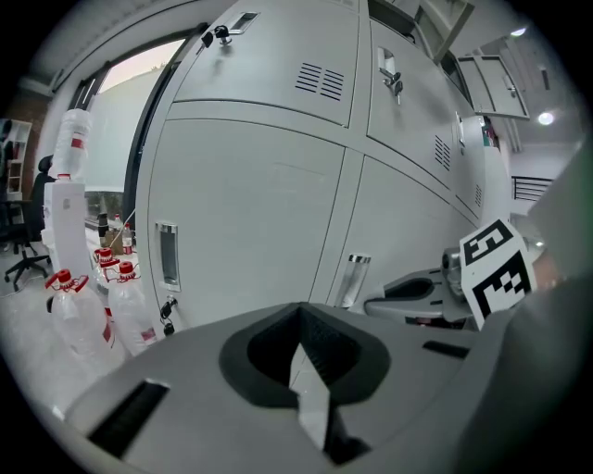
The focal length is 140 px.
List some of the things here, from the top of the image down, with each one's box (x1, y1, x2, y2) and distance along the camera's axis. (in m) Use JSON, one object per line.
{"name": "grey metal locker cabinet", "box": [148, 119, 345, 330], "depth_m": 0.165}
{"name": "grey metal locker cabinet", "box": [328, 156, 472, 305], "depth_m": 0.207}

